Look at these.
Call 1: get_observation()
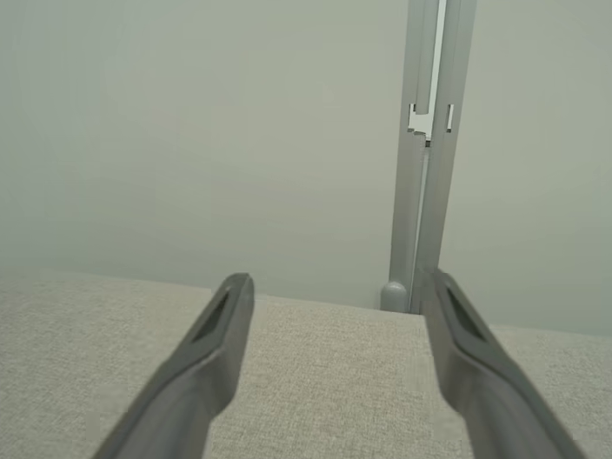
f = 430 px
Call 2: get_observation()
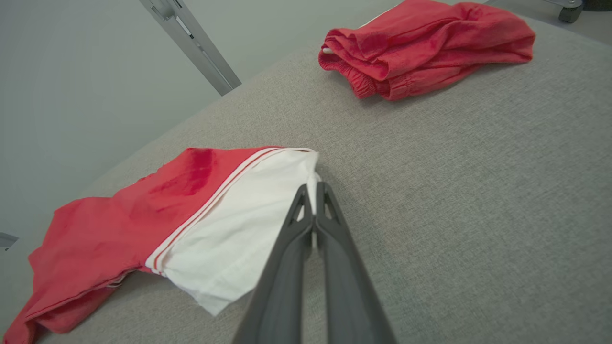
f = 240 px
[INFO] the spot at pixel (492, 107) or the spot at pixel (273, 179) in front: the spot at pixel (273, 179)
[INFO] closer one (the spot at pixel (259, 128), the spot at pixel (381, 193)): the spot at pixel (381, 193)
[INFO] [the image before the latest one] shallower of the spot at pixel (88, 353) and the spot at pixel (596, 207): the spot at pixel (88, 353)
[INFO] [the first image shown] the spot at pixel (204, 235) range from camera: 70 centimeters
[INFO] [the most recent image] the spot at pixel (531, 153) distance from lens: 16 centimeters
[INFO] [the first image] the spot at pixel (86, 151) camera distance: 70 centimeters
